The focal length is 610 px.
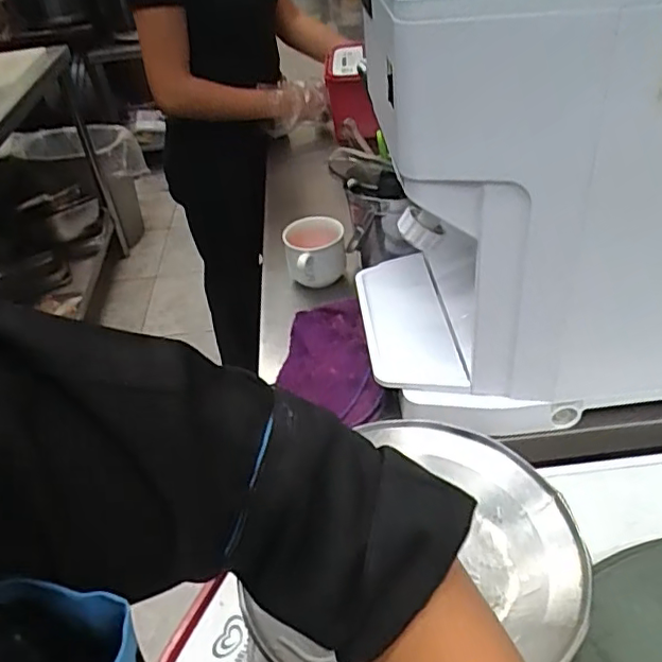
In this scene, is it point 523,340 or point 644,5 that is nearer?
point 644,5

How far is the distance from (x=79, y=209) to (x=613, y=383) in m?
1.910

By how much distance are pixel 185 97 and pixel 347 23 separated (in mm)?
1352

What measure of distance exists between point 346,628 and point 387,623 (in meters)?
0.019

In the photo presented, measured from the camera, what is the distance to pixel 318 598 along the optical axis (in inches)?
9.93

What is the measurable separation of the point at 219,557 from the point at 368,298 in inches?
20.53

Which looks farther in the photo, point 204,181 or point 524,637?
point 204,181

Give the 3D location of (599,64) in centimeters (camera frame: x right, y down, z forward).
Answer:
(17.3, -17.1, 39.4)

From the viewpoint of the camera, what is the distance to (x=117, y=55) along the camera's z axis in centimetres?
238.5

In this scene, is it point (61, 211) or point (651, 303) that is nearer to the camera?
point (651, 303)

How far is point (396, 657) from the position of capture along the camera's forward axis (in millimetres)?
245

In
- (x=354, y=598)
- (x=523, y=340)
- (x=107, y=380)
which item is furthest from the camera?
(x=523, y=340)

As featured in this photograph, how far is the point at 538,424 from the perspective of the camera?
597mm

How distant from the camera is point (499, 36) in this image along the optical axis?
395mm

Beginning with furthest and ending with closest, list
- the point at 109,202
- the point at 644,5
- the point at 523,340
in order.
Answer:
1. the point at 109,202
2. the point at 523,340
3. the point at 644,5

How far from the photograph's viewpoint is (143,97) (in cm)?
254.8

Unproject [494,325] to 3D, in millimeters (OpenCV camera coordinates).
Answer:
(149, -5, 557)

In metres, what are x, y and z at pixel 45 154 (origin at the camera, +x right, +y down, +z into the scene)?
(-1.023, -0.632, 2.197)

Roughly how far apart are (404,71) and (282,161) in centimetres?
76.3

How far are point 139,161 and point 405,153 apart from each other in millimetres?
2273

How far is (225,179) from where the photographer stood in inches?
49.25

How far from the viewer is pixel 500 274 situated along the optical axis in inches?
20.54

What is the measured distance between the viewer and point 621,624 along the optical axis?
428 mm
